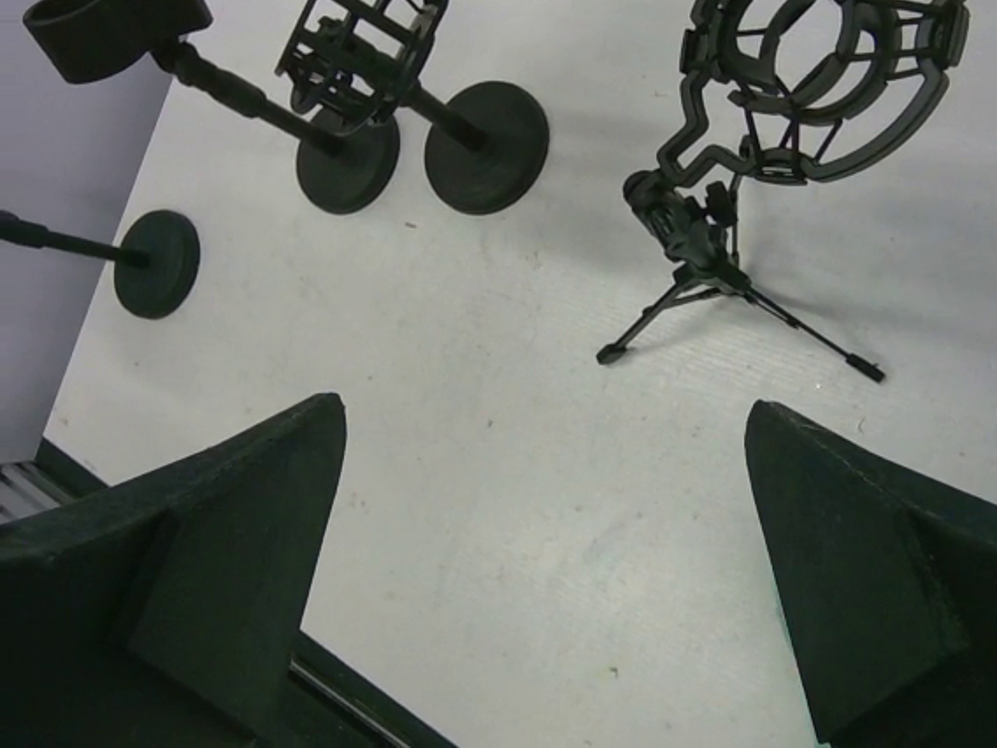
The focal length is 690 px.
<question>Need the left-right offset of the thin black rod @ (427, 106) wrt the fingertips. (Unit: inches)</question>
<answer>left 3.5</answer>
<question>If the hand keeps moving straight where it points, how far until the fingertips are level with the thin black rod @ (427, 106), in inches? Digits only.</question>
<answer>13.5</answer>
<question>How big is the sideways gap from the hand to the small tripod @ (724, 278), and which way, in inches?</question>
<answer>right 3.7</answer>
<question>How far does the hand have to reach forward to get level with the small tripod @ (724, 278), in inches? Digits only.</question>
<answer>7.2</answer>
